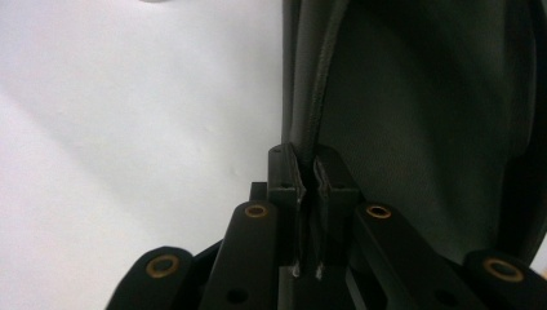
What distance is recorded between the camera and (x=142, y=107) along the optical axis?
14.0 cm

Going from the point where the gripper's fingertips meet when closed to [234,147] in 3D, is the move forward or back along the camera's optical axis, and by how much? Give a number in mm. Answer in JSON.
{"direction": "forward", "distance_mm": 28}

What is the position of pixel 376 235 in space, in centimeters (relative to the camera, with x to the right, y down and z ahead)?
(2.4, 1.9, 6.5)

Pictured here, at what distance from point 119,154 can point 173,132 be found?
0.029 m

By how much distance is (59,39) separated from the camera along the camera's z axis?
14.0 centimetres

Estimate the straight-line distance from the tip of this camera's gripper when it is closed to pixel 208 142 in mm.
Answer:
51

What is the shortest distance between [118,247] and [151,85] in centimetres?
8.1

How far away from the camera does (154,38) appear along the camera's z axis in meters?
0.142

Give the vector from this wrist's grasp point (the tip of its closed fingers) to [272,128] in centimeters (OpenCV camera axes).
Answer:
(-0.9, -2.0, 3.0)

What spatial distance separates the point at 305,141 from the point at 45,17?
14.8cm

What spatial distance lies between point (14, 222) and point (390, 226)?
0.547 feet

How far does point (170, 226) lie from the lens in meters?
0.137

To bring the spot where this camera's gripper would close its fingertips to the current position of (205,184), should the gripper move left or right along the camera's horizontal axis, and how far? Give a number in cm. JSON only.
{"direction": "left", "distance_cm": 4.2}

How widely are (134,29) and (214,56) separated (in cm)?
4.3

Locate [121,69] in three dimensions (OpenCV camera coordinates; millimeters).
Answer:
(-76, -43, 141)

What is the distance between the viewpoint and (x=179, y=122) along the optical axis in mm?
140

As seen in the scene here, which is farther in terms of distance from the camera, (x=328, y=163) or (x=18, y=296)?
(x=18, y=296)

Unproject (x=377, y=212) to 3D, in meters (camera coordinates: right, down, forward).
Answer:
(0.028, 0.016, 0.076)

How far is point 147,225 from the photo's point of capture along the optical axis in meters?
0.136

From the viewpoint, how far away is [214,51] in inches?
5.63

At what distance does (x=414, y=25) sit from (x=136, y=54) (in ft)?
0.458

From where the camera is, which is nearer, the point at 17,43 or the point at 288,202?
the point at 288,202

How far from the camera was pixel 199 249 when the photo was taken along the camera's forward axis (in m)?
0.137

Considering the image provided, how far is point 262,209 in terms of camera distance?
77 mm

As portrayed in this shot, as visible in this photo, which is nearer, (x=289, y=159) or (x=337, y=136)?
(x=289, y=159)
